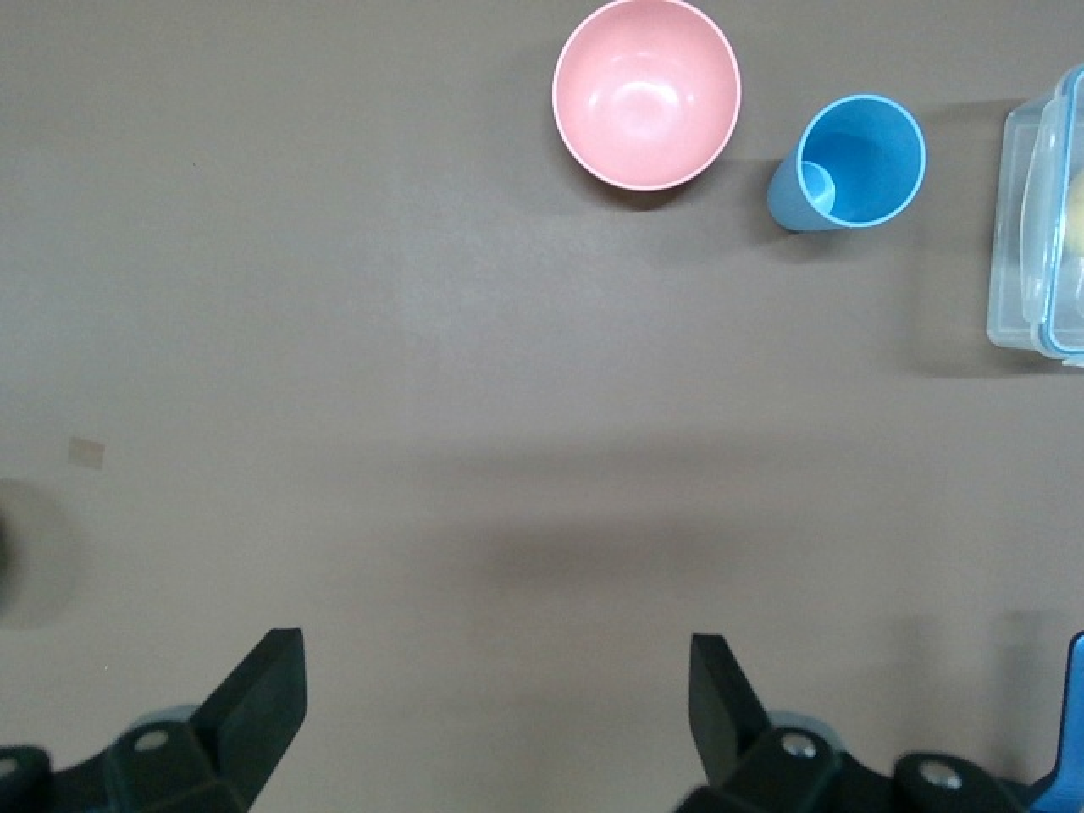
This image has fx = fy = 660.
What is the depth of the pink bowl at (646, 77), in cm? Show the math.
True span ≈ 13.5 cm
Edge pixels: (553, 95), (739, 95)
Apparent span = 739 − 553 = 186 px
Depth = focal length × true span ÷ apparent span = 660 × 13.5 ÷ 186 = 47.9 cm
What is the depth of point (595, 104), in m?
0.505
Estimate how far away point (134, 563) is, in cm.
56.7
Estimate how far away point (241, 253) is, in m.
0.537
